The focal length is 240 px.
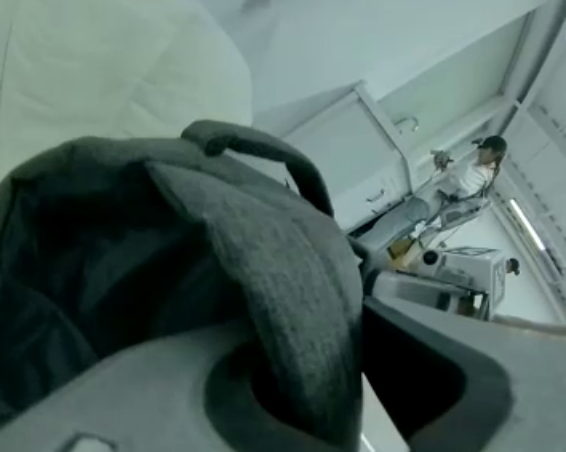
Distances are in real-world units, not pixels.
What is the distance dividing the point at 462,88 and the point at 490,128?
1858 millimetres

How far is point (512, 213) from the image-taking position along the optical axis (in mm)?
3550

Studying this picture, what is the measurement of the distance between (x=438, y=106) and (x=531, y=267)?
15.780 feet

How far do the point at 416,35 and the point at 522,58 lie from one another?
1.84 metres

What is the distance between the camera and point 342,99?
112.2 cm

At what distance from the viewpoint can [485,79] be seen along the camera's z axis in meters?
1.56

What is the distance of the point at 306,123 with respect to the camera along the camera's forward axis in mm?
1238

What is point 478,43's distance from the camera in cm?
108.7

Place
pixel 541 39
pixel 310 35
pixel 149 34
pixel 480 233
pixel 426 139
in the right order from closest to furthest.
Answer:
pixel 149 34 < pixel 310 35 < pixel 541 39 < pixel 426 139 < pixel 480 233

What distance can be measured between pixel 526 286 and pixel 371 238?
16.727ft

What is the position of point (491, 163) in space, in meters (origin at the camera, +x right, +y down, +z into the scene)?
(1.466, -0.405, 1.257)

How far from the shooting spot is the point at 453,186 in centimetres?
138.8

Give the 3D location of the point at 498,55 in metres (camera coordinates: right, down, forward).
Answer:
(1.869, -1.527, 1.249)

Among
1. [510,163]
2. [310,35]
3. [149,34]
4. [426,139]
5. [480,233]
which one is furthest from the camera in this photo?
[480,233]

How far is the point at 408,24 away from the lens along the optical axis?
0.77 metres

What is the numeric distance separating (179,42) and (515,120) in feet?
12.86

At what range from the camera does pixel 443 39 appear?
87.9cm

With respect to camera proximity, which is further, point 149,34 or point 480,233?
point 480,233

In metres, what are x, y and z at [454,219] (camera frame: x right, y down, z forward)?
(1.233, -0.007, 1.468)

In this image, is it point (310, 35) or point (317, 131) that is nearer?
point (310, 35)

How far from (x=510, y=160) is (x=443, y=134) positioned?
7.412 ft

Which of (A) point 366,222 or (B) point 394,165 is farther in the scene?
(A) point 366,222

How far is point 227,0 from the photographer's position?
381 millimetres
